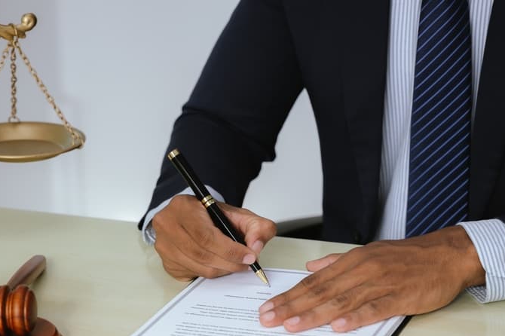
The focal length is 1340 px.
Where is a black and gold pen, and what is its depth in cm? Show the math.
Pixel: (210, 206)
Edge pixels: (171, 151), (269, 285)
Span in pixels = sqrt((269 - 171)^2 + (285 - 151)^2) = 166 px
Real span ≈ 15.1 cm
Distance = focal length * real span / span in pixels = 1340 * 15.1 / 166 = 121.9 cm
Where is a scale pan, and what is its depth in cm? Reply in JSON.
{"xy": [19, 142], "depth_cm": 136.2}
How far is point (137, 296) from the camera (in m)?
1.168
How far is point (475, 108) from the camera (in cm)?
137.9
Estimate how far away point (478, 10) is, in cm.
139.1
